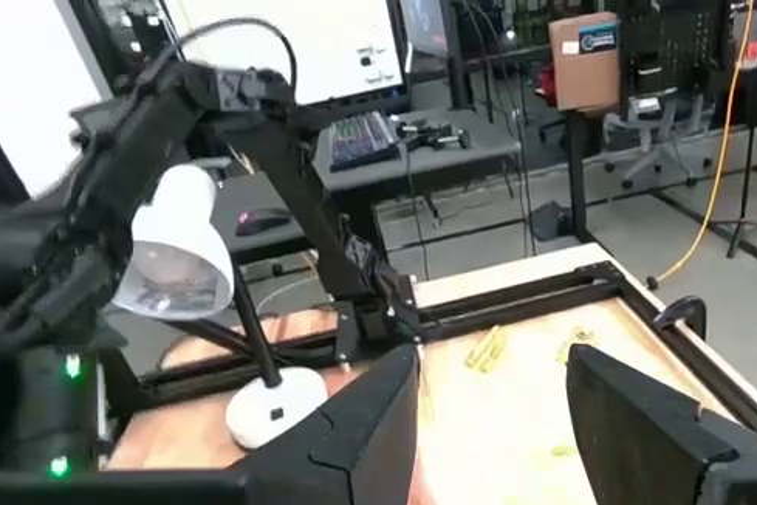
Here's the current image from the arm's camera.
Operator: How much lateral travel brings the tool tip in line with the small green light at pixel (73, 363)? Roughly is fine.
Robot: left by 25 centimetres
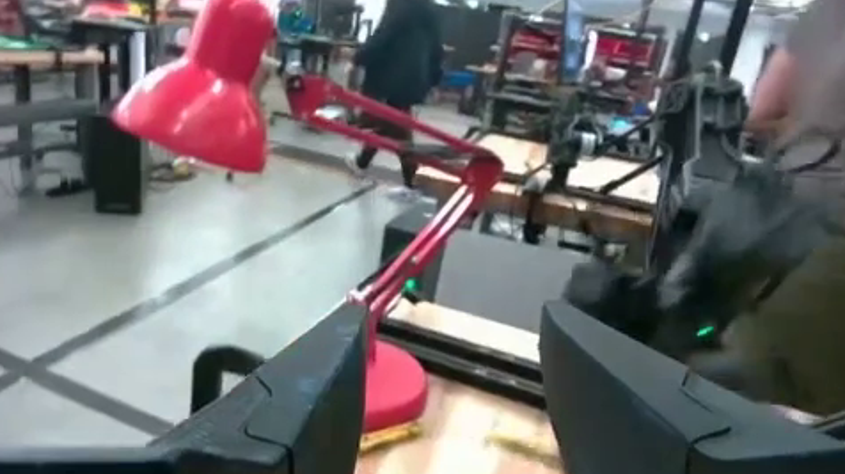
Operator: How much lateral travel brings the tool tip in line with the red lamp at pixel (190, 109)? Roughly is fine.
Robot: left by 17 centimetres
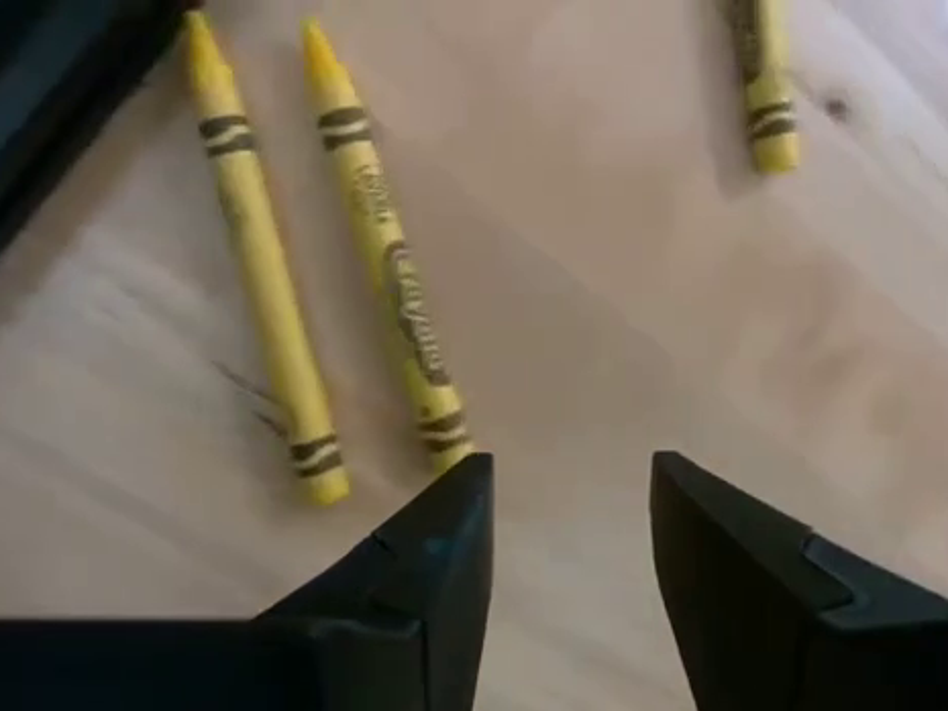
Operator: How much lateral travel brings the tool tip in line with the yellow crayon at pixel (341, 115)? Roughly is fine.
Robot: left by 4 centimetres
